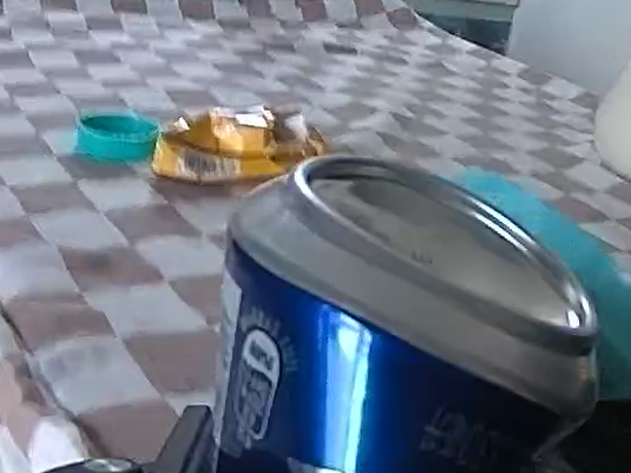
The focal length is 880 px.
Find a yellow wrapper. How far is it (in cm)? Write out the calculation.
Pixel: (221, 143)
Edges: (155, 150), (323, 139)
Size in pixels = √((323 − 155)² + (150 − 139)²) = 168 px
True size ≈ 9.4 cm
Distance from the camera = focal length × true size ÷ size in pixels = 880 × 9.4 ÷ 168 = 49.2 cm
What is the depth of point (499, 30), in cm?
164.4
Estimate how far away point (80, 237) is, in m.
0.391
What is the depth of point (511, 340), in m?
0.096
